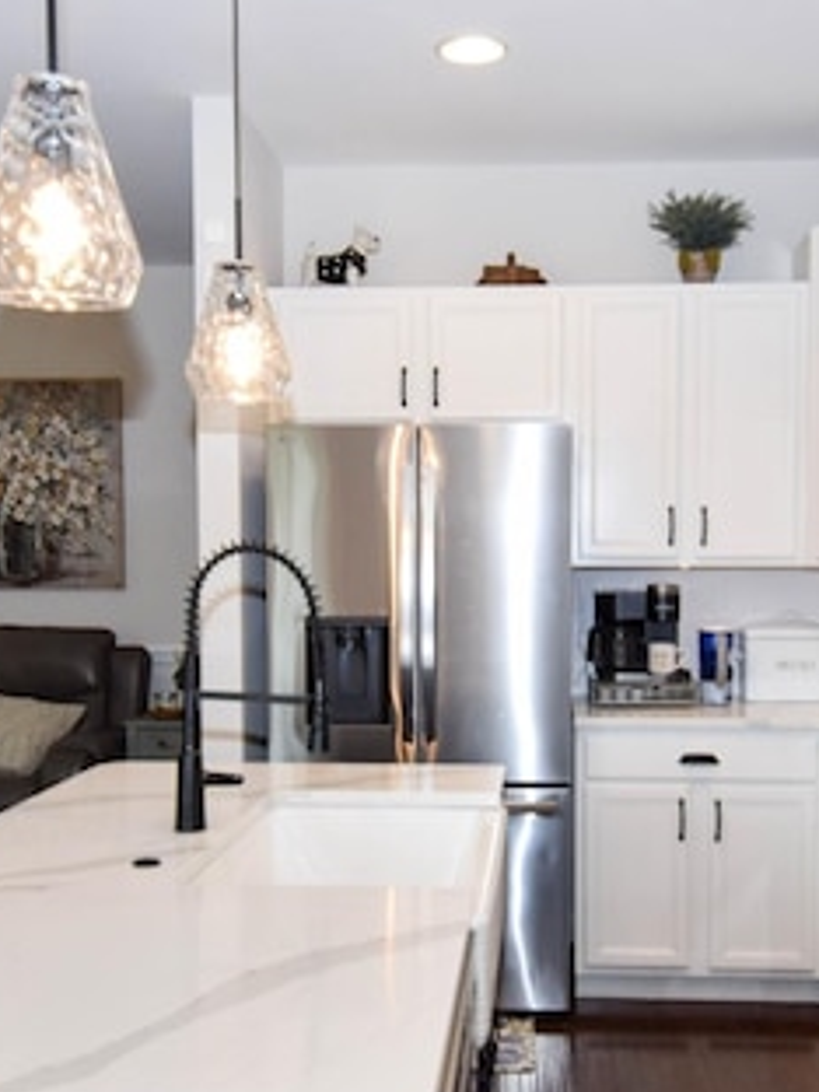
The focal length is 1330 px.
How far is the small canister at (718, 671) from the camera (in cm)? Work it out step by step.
Endpoints: (720, 628), (720, 705)
True size ~ 25.7 cm
Size in the image = 705 - 628 = 77 px
Depth = focal length * true size / size in the image = 1330 * 25.7 / 77 = 443.9 cm
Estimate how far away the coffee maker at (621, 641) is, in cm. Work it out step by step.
Endpoints: (610, 590), (611, 681)
True size ~ 30.5 cm
Size in the image = sqrt((611 - 610)**2 + (681 - 590)**2) = 91 px
Depth = focal length * true size / size in the image = 1330 * 30.5 / 91 = 445.8 cm
